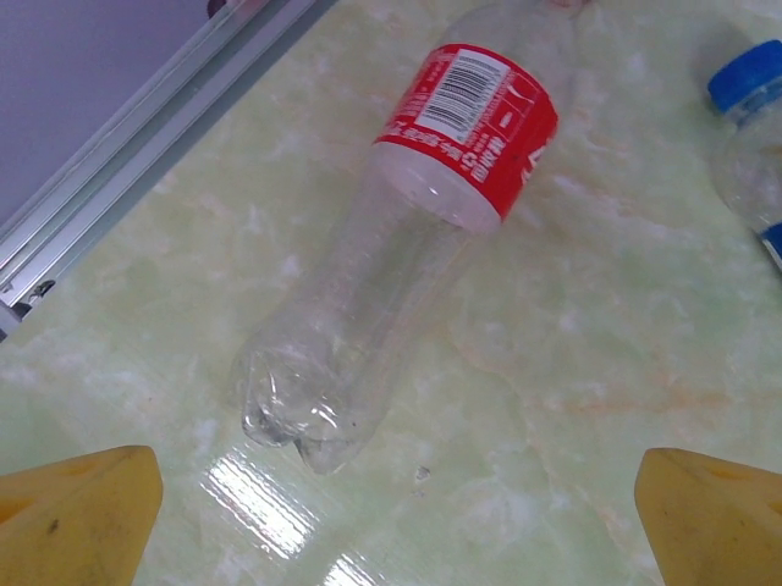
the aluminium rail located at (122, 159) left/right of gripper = left
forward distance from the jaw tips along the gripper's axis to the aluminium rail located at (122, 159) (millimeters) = 195
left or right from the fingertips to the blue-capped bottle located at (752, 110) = right
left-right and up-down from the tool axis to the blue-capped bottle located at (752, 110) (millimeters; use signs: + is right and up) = [154, 41]
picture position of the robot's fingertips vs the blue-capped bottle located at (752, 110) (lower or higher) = lower
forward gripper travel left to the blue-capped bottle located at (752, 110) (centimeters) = 15.5
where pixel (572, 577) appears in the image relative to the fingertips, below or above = below
